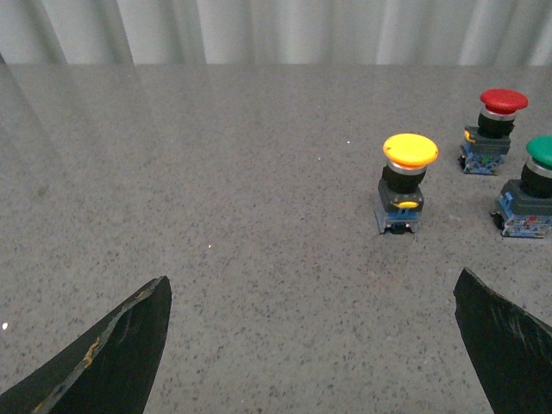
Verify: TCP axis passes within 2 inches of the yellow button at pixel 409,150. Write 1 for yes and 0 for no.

0

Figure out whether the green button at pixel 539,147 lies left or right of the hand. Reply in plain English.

In the photo, the green button at pixel 539,147 is found to the right of the gripper.

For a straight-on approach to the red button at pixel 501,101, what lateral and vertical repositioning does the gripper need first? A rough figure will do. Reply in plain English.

The sideways and vertical offset from the gripper's axis to the red button at pixel 501,101 is 8 inches right and 0 inches up.

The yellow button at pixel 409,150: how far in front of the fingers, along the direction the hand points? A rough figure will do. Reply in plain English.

For the fingertips to be even with the yellow button at pixel 409,150, the arm must advance 6 inches.

